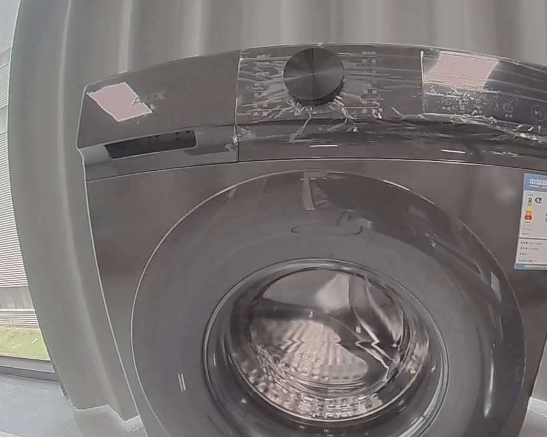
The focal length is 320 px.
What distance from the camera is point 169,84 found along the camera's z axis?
1.180 ft

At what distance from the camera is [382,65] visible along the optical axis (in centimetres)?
30.7

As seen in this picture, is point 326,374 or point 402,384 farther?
point 326,374

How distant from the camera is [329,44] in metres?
0.324

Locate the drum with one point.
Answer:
(326,351)

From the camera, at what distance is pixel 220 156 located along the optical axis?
0.351m

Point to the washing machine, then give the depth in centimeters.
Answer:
(318, 190), 30.3 centimeters

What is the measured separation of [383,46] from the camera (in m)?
0.310

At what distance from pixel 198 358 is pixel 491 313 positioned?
343mm

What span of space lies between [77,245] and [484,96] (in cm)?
95.7

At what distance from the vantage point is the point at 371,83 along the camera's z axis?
30.7cm

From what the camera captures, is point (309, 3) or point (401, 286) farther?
point (309, 3)

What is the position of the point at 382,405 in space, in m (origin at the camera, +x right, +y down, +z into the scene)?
(0.155, 0.278, 0.400)

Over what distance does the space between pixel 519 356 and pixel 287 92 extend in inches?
14.78

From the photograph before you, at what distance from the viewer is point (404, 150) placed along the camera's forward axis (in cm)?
30.4

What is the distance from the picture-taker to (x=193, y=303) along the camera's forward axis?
353mm

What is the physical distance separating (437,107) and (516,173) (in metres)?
0.112

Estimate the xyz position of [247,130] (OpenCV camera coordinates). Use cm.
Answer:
(-2.8, -9.1, 33.7)

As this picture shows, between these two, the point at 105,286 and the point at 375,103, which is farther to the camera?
the point at 105,286
